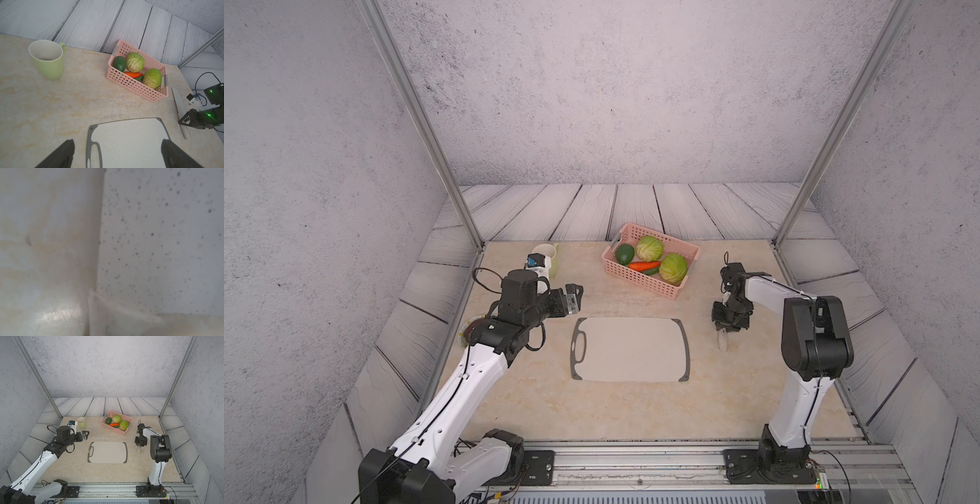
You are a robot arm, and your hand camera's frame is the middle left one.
The surface at <35, 278> and the knife located at <188, 203> are 3 in apart.
The camera is separated from the surface at <35, 278> by 3 in.
The segment joining the surface at <2, 320> and the surface at <83, 314> has a length of 2 in.
Going straight from the surface at <190, 324> to the surface at <11, 255> covers 4 in.
